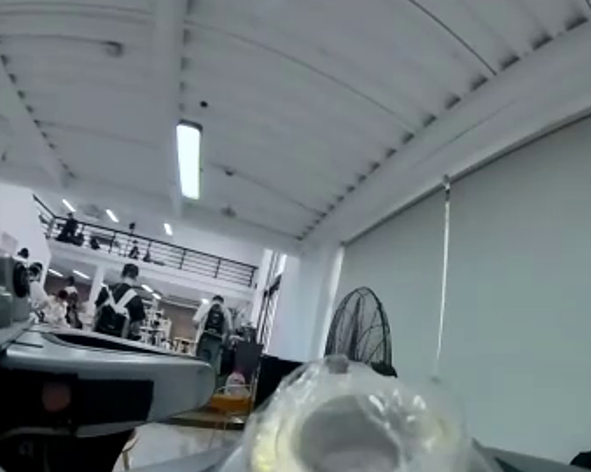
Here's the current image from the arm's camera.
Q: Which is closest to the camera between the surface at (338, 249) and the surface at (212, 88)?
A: the surface at (212, 88)
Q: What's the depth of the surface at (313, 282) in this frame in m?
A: 3.18 meters
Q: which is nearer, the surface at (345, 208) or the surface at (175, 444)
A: the surface at (175, 444)
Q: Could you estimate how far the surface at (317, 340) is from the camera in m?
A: 2.69 meters
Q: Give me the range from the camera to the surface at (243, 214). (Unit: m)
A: 3.75 meters
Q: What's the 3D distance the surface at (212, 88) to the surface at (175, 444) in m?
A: 2.92 meters
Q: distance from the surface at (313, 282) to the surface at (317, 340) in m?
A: 0.74 meters
